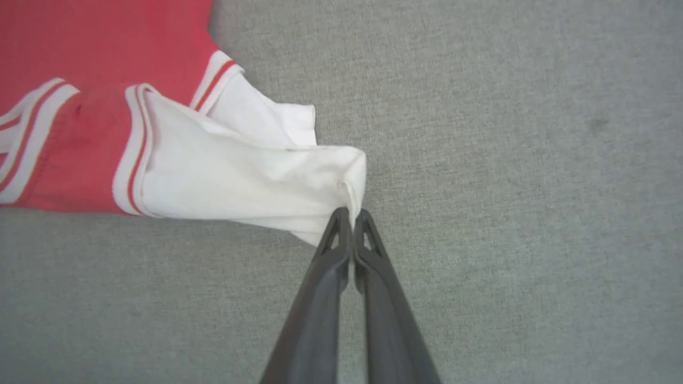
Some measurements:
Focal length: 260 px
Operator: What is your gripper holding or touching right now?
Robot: The white end of some fabric
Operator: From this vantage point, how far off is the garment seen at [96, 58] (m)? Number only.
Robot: 0.150
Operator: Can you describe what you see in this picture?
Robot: Dark gripper fingers are at the white end of a red and white striped piece of fabric, which lies on a plain grey surface.
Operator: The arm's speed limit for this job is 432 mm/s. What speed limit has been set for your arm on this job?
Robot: The arm's speed limit is 432 mm/s.
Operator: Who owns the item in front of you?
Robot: Can't tell from the photo
